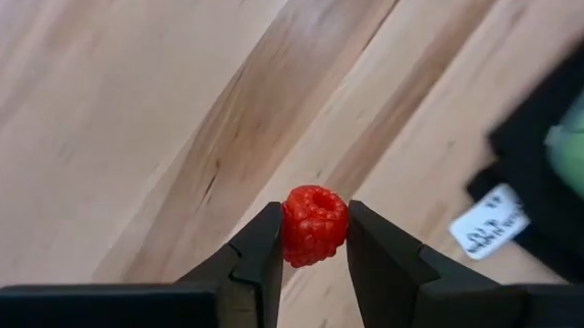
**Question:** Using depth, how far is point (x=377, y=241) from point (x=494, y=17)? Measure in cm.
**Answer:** I'd say 17.2 centimetres.

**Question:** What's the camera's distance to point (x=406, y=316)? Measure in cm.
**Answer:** The camera is 6.4 centimetres from point (x=406, y=316).

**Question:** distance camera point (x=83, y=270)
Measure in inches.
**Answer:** 6.4 inches from the camera.

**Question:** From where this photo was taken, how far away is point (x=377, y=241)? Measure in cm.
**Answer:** I'd say 7.7 centimetres.

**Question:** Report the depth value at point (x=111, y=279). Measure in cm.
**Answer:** 16.6 centimetres, roughly.

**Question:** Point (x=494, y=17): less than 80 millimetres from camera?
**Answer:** No.

